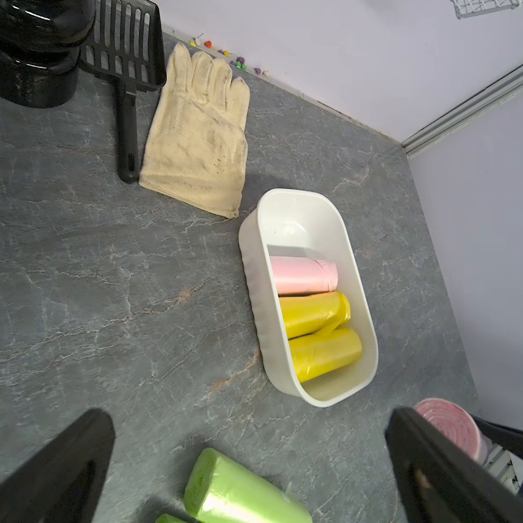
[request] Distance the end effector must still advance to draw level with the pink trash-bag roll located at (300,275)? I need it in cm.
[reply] 26.5 centimeters in the pointing direction.
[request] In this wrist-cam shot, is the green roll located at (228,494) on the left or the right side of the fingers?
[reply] Hmm, left.
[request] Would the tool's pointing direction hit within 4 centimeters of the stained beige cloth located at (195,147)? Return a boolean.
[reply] false
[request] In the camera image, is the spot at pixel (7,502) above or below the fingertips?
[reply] In the camera image, the spot at pixel (7,502) is below the fingertips.
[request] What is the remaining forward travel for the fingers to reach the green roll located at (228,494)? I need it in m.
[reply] 0.081 meters more.
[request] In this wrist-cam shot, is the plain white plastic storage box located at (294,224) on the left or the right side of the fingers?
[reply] It's right for the plain white plastic storage box located at (294,224).
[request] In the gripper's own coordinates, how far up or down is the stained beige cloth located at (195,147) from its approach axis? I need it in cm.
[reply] The gripper's vertical error to the stained beige cloth located at (195,147), expressed in its own frame, is 3.4 centimeters up.
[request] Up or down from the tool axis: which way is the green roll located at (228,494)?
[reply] In gripper coordinates, pointing straight at the green roll located at (228,494) requires the gripper to move down.
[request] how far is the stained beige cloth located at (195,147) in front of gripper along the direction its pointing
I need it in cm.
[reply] Approx. 34.8 centimeters.
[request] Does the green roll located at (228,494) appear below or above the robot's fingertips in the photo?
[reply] In the photo, the green roll located at (228,494) is below the robot's fingertips.
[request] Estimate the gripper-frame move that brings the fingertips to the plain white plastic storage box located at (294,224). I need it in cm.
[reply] In the end effector's own frame, reaching the plain white plastic storage box located at (294,224) takes a move of 8.0 centimeters to the right, 7.5 centimeters down and 37.1 centimeters forward.
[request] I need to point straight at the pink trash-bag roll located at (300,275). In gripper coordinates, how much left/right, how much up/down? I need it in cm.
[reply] To line the gripper up with the pink trash-bag roll located at (300,275) in its own frame, it should move 7.3 centimeters to the right and 10.0 centimeters down.
